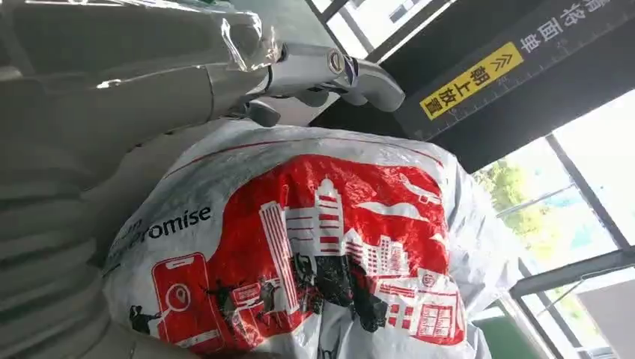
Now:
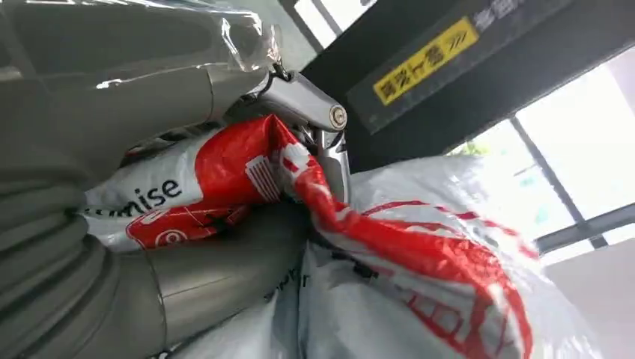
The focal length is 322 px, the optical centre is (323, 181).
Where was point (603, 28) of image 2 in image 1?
out of view
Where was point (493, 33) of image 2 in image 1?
[537, 56]
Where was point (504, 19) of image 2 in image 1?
[548, 44]
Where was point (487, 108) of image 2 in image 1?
[530, 126]
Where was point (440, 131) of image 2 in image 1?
[483, 146]
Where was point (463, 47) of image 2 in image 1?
[509, 69]
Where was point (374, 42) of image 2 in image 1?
[422, 63]
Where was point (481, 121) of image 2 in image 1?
[524, 138]
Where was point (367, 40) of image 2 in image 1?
[415, 61]
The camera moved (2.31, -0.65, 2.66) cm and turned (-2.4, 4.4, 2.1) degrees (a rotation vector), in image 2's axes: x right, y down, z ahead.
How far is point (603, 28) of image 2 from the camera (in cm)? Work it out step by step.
Same point in image 1: out of view, so can't triangulate
Depth by eye ≈ 23.7 cm
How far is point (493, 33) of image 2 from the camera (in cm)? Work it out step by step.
Same point in image 1: (537, 56)
Lens distortion: small
Without the rotation = (537, 56) rotated by (2.4, -4.4, -2.1) degrees = (502, 39)
Disparity in x = 502 − 493 = 9 px, too small to triangulate
Depth by eye ≈ 26.0 cm
